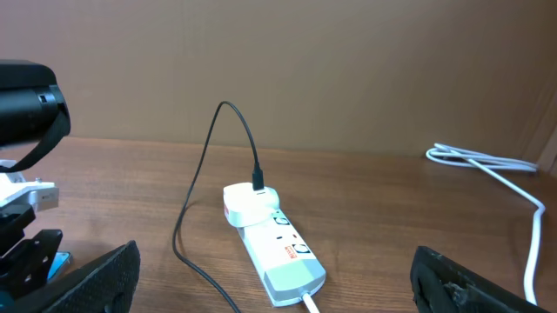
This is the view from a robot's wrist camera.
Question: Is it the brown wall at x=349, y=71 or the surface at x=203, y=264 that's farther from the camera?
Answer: the brown wall at x=349, y=71

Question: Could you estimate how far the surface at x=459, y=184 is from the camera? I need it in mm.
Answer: about 533 millimeters

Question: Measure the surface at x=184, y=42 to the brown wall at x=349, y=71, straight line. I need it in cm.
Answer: about 33.9 centimeters

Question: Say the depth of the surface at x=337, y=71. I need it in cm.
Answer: about 57.9 centimeters

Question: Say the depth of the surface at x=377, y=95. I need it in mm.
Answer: about 599 millimeters

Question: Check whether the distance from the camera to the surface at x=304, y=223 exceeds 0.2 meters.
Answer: yes

